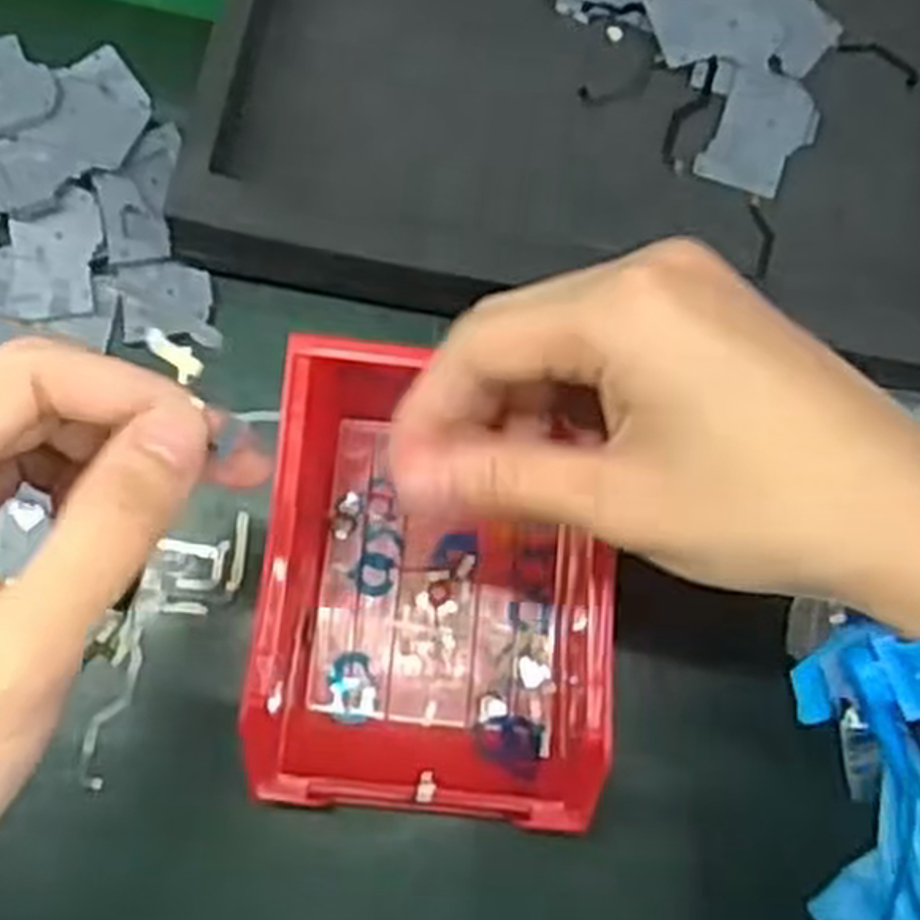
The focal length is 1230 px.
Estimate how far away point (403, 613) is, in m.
0.355
